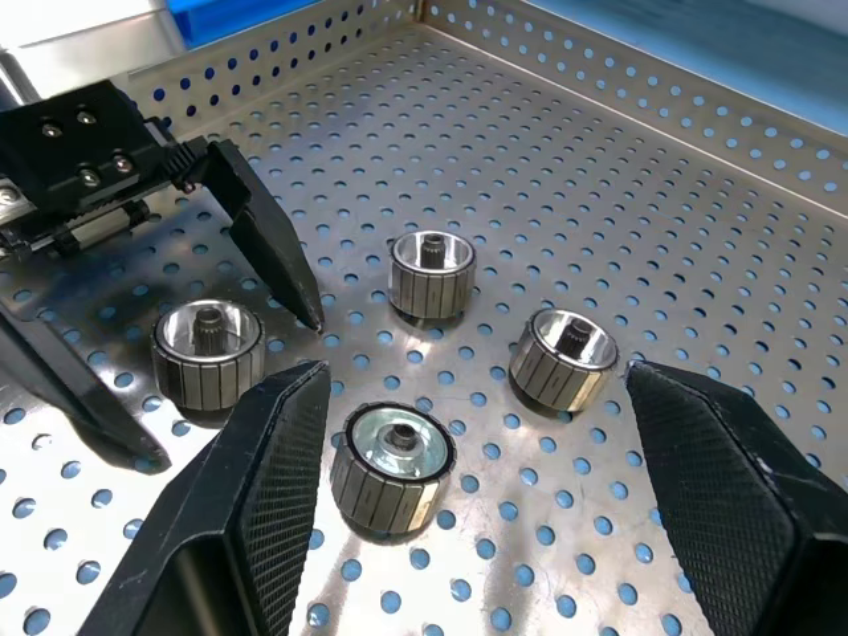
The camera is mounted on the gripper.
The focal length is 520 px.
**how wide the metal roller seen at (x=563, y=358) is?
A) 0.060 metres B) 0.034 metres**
B

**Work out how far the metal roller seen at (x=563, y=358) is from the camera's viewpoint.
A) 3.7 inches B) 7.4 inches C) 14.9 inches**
B

